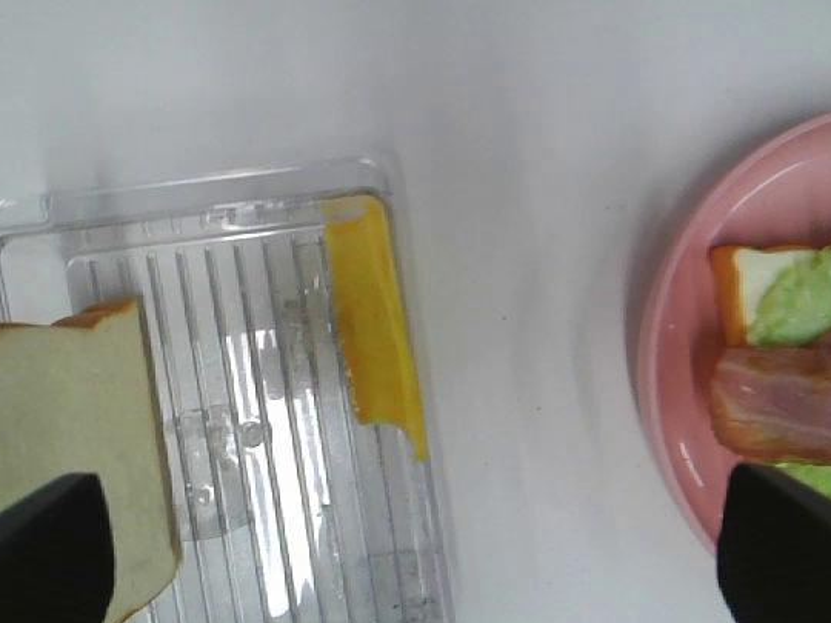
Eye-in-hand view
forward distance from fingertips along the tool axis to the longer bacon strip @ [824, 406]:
15cm
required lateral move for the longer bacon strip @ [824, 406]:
Right
